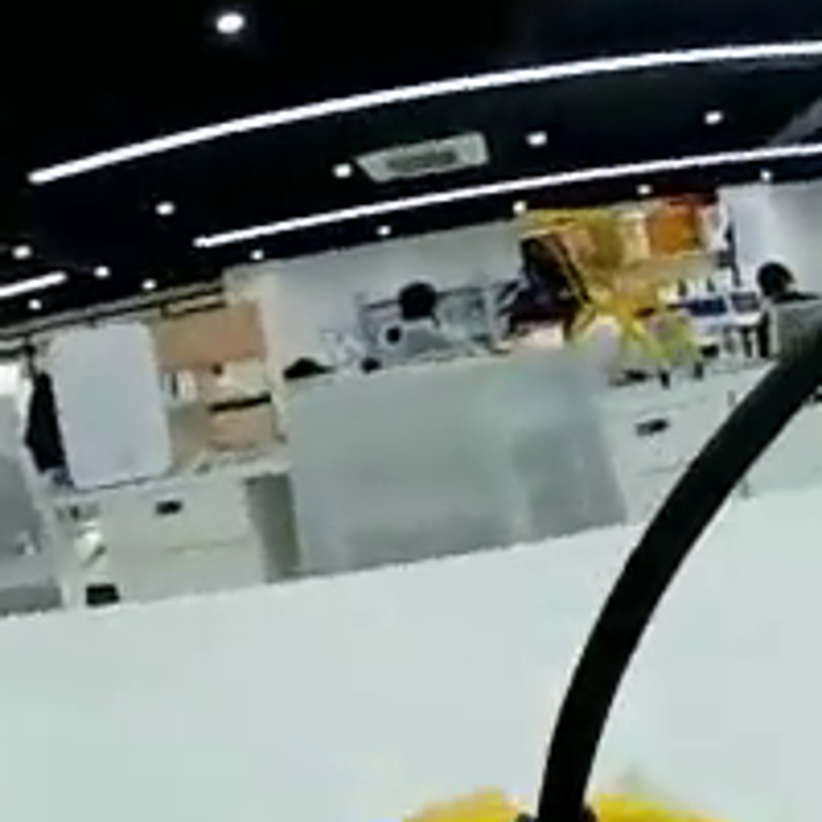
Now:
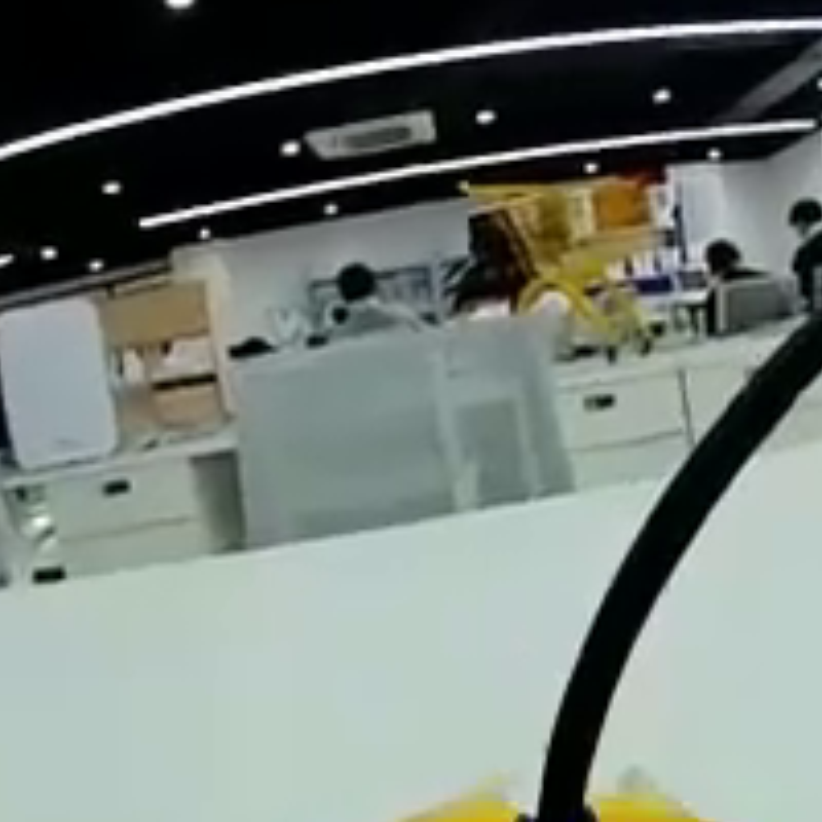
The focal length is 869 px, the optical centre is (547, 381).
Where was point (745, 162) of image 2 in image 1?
[797, 183]
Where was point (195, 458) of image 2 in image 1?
[248, 480]
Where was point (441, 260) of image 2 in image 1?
[494, 282]
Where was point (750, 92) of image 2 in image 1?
[801, 113]
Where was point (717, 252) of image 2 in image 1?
[769, 275]
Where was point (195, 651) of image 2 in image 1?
[246, 672]
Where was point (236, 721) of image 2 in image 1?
[285, 740]
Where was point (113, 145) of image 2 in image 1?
[165, 167]
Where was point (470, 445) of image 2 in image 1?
[523, 471]
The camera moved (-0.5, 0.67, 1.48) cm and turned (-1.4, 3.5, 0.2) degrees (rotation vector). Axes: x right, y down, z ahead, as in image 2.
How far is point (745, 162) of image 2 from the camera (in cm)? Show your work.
Match in image 1: (797, 183)
Lens distortion: too large to triangulate
Depth by eye: about 553.7 cm
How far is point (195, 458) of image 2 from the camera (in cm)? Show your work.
Match in image 1: (248, 480)
Lens distortion: too large to triangulate
Depth by eye: about 194.6 cm
